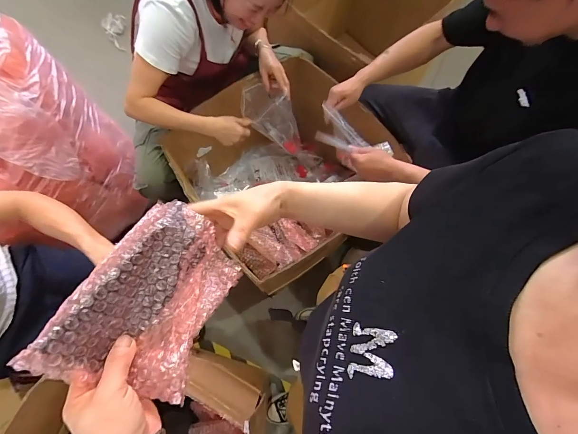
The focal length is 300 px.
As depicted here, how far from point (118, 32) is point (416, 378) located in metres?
2.194

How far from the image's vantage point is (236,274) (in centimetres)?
38.0

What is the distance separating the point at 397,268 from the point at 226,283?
0.703 ft

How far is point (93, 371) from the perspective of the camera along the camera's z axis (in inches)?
10.55

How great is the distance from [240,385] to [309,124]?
37.82 inches

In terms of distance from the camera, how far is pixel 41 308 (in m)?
0.776

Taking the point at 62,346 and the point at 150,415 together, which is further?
the point at 150,415

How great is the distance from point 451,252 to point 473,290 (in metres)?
0.029

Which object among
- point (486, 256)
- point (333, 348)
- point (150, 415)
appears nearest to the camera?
point (486, 256)

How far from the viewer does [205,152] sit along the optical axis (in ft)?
3.612

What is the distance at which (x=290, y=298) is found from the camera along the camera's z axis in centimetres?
123.9

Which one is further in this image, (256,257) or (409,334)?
(256,257)

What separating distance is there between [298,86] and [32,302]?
101.3cm

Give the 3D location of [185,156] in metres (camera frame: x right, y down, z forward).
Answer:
(-0.371, -0.216, 1.066)

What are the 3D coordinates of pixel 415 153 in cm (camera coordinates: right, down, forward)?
(39.2, -19.6, 92.4)

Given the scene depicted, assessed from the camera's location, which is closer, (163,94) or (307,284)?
(163,94)

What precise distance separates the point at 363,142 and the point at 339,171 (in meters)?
0.452

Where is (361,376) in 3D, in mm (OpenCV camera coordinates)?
(53, 116, 218)

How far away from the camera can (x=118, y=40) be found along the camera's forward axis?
1703 millimetres

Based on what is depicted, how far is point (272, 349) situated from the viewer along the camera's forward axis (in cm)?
120.0

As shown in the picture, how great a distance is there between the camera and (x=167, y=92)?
3.236ft

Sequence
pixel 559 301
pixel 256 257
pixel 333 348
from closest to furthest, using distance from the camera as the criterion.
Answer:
pixel 559 301, pixel 333 348, pixel 256 257

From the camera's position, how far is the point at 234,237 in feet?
1.084
